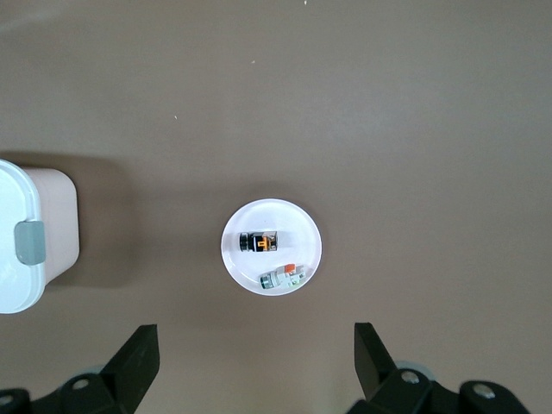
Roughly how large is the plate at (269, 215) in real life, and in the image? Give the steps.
Physical size ≈ 18.6 cm
Edge pixels: (221, 247), (321, 247)
Size in the image = 321 − 221 = 100 px
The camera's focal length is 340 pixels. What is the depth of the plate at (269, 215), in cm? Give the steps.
Depth = focal length × physical size ÷ size in the image = 340 × 18.6 ÷ 100 = 63.2 cm
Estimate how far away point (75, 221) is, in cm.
61.5
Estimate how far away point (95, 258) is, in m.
0.655
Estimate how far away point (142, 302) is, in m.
0.667
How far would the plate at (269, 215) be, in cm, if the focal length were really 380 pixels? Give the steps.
Depth = focal length × physical size ÷ size in the image = 380 × 18.6 ÷ 100 = 70.7 cm
